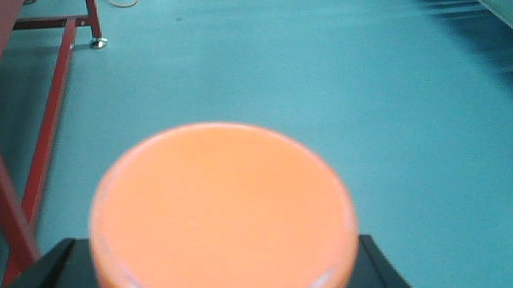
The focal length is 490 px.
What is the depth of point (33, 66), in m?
2.035
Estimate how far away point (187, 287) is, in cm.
7.8
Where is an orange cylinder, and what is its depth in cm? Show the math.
Pixel: (226, 231)
Edge pixels: (93, 255), (355, 255)
Apparent span = 355 − 93 = 262 px
True span ≈ 4.4 cm
Distance from the camera = focal length × true span ÷ apparent span = 490 × 4.4 ÷ 262 = 8.2 cm
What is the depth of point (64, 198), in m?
1.489
